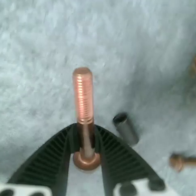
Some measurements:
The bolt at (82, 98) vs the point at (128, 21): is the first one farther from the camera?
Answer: No.
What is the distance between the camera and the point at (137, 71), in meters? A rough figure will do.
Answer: I'd say 0.18 meters.
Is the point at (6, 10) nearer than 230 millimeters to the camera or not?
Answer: Yes.
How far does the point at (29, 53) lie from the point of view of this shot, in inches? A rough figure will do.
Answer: I'd estimate 7 inches.
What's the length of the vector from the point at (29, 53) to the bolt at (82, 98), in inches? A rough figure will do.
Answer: 4 inches
